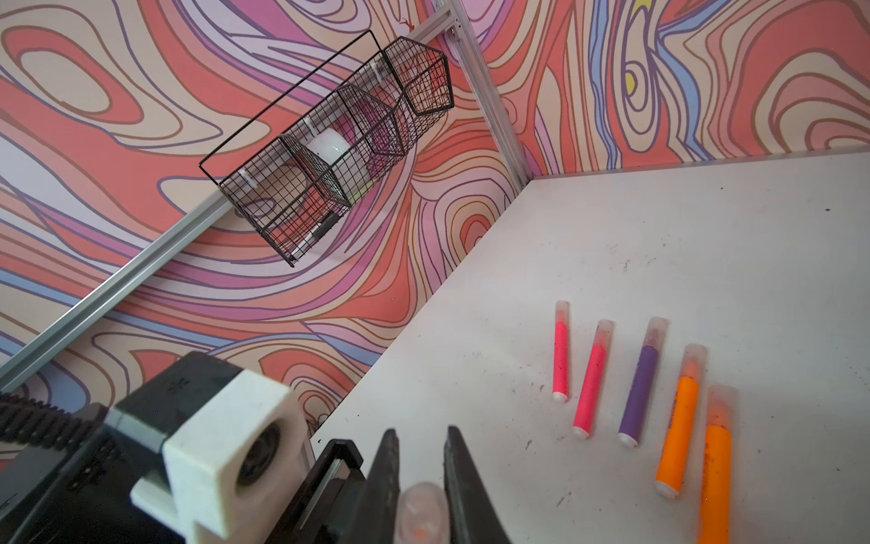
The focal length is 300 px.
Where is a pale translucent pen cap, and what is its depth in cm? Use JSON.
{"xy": [693, 365], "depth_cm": 28.7}
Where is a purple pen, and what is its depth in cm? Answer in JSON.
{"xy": [648, 363], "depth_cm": 30.8}
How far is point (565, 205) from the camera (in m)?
0.59
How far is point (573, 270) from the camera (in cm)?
46.5
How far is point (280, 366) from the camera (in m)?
0.58
